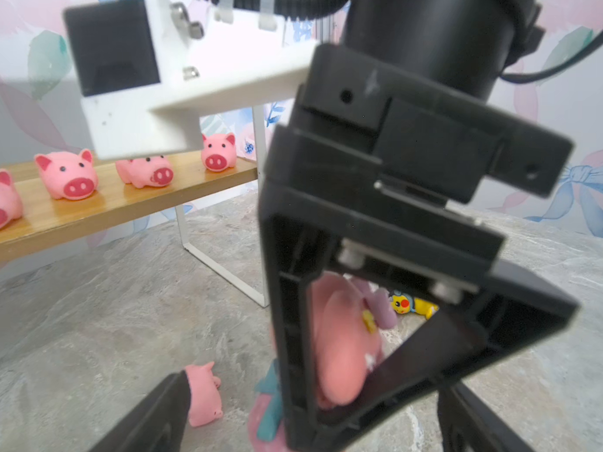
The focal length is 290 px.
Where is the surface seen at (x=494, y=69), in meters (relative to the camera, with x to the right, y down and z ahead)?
(0.057, -0.043, 0.083)

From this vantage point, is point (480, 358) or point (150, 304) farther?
point (150, 304)

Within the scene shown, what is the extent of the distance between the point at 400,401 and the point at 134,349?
1.015 ft

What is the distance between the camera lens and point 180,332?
32.4 centimetres

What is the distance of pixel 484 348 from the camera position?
6.7 centimetres

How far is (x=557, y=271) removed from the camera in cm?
39.2

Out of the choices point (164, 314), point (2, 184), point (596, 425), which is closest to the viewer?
point (2, 184)

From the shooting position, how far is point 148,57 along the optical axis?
9.4 centimetres

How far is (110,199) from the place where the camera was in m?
0.216

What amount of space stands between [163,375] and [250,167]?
199 mm

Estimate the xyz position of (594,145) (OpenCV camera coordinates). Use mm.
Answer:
(513, -132, 490)

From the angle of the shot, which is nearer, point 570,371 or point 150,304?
point 570,371

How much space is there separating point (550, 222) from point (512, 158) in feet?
2.188

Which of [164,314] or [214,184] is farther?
[164,314]

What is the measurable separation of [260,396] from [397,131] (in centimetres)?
10.0

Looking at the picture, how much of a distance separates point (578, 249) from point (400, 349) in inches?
20.97

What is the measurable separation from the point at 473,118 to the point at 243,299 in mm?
339

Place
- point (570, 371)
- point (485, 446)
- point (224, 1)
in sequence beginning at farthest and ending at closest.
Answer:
point (570, 371) > point (224, 1) > point (485, 446)

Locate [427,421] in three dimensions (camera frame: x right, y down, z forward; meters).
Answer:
(0.101, 0.146, 0.234)

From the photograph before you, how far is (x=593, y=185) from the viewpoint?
50.5 centimetres

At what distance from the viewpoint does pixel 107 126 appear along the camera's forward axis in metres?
0.101

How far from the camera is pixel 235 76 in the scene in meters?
0.091

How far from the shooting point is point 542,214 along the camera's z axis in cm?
56.8
